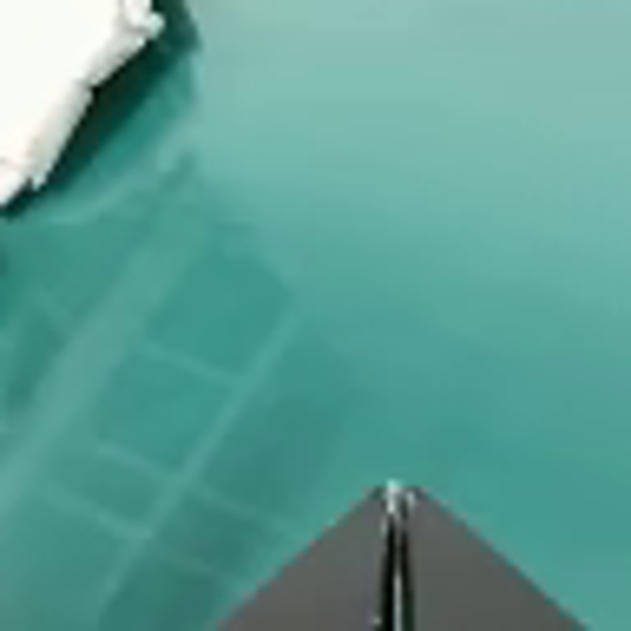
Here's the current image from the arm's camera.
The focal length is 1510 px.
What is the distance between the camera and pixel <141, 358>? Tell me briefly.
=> Approximately 71.3 cm.
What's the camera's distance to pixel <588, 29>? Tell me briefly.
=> The depth is 71.8 cm.
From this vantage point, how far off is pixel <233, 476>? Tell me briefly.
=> I'd estimate 65.1 cm.
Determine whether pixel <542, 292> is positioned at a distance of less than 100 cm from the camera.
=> yep
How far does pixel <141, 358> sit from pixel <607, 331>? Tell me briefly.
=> 22.5 cm
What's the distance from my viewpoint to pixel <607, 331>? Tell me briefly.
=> 61.7 cm.
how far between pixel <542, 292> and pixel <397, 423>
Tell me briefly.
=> Looks like 8.4 cm.
